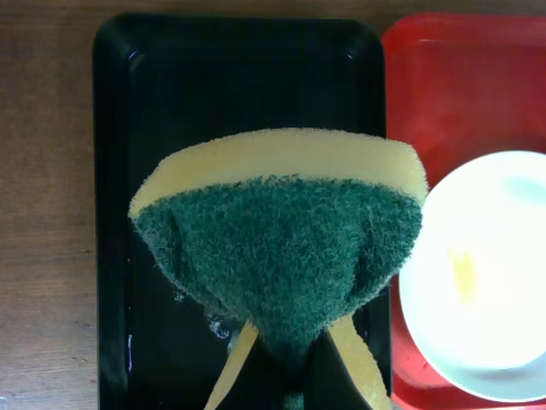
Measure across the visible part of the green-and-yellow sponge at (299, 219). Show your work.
Real span ≈ 4.3 cm
Edge pixels: (199, 144), (384, 284)
Apparent span = √((384 - 199)² + (284 - 144)²) = 232 px
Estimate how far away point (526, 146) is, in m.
0.30
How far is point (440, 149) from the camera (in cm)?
29.2
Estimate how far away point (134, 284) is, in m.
0.27
